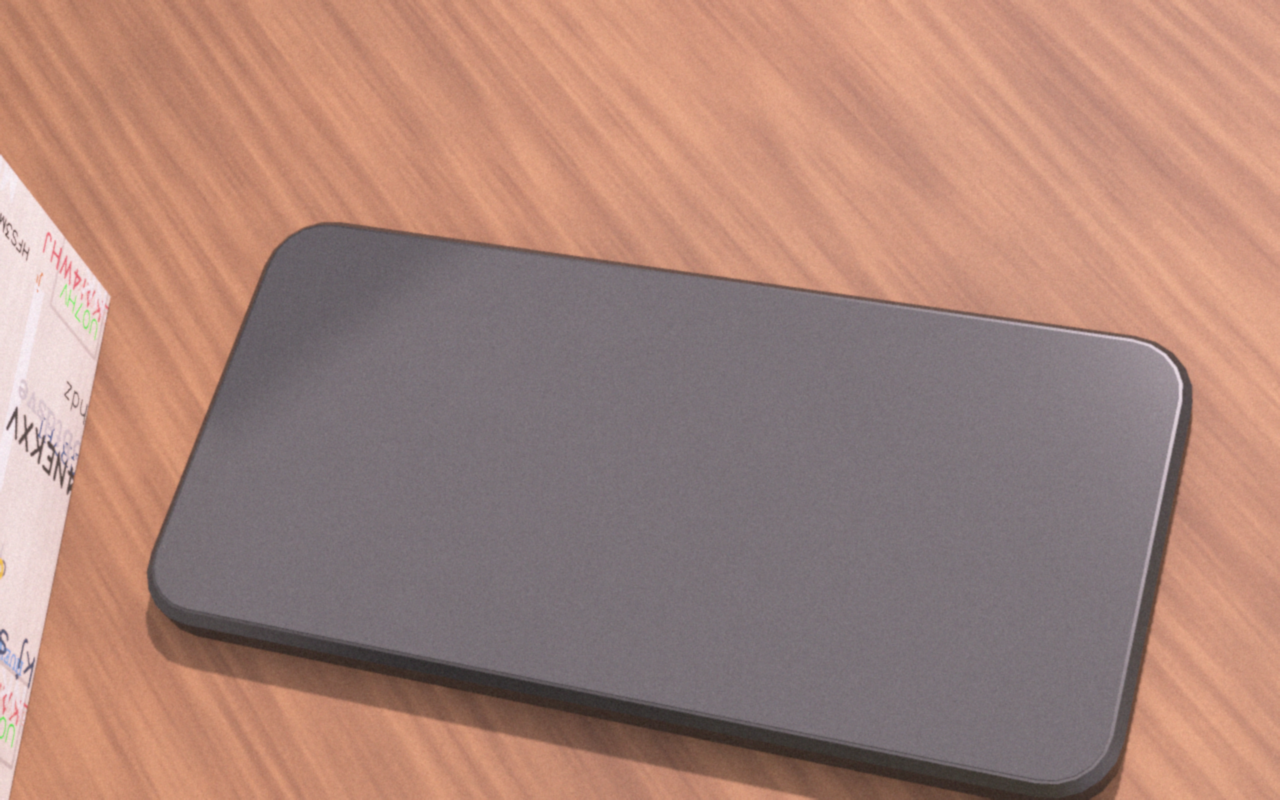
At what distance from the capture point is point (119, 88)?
44.1 centimetres

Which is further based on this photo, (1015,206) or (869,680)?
(1015,206)

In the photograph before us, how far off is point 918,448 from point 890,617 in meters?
0.028

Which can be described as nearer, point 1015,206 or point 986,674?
point 986,674

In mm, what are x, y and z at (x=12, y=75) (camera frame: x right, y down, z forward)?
(-117, -60, 448)

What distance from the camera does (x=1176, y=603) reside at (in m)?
0.354

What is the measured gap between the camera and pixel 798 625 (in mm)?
355

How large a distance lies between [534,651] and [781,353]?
0.200 feet

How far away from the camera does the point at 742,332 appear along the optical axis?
14.99 inches

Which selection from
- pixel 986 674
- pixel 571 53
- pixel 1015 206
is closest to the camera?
pixel 986 674

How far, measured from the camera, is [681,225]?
40.2cm

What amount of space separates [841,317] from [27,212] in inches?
5.19

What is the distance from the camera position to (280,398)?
392 millimetres

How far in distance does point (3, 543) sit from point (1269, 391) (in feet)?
0.647

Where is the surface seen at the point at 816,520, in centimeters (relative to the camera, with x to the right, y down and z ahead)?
(2.7, 1.8, 36.3)

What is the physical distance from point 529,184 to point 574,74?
23 millimetres

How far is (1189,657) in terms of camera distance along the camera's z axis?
13.76 inches

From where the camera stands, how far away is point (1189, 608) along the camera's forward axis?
1.158ft

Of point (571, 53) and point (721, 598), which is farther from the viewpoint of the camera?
point (571, 53)

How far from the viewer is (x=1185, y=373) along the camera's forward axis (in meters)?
0.363

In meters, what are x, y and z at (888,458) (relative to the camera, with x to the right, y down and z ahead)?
(0.038, 0.009, 0.365)

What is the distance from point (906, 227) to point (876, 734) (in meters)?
0.091

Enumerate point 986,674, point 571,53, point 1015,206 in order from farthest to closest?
point 571,53, point 1015,206, point 986,674
